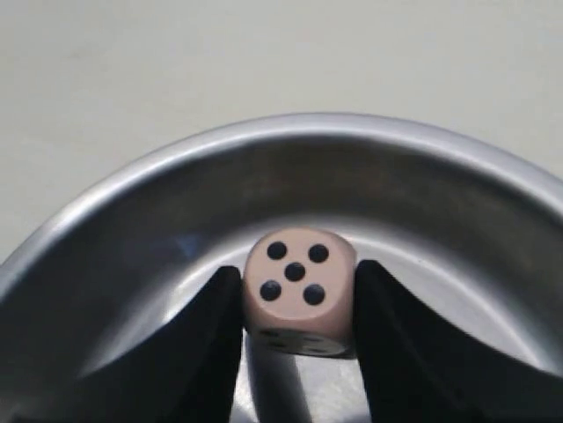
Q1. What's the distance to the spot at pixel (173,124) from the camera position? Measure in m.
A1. About 0.198 m.

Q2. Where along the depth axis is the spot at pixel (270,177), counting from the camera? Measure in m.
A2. About 0.141 m.

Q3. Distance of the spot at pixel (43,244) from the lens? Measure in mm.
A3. About 120 mm.

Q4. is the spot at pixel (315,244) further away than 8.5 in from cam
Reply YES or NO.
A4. NO.

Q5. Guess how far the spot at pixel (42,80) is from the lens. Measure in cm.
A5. About 23.2 cm.

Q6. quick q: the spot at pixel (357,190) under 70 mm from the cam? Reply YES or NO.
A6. NO.

